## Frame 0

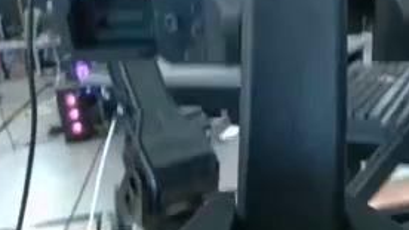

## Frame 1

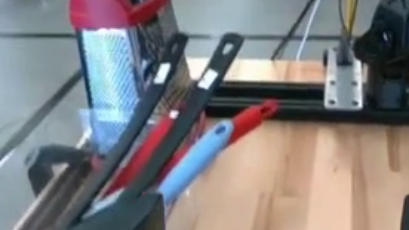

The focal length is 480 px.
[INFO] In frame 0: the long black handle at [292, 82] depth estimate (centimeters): 8.9
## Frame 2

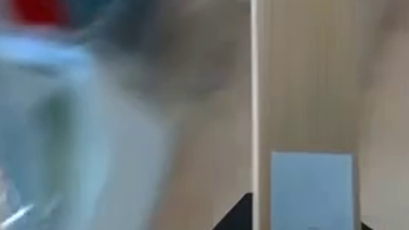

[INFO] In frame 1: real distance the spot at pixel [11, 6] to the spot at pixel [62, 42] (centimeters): 97.2
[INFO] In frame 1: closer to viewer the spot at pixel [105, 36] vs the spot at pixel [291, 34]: spot at pixel [105, 36]
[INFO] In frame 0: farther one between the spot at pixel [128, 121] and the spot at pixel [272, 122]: spot at pixel [128, 121]
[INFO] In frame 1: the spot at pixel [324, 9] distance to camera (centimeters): 317.2
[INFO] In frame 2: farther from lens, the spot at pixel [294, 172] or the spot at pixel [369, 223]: spot at pixel [369, 223]
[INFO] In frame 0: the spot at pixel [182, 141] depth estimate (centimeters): 44.1
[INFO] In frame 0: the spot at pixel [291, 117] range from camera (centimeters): 8.8
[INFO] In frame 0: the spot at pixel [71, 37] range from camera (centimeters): 19.1
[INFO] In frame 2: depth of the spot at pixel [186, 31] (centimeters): 32.3
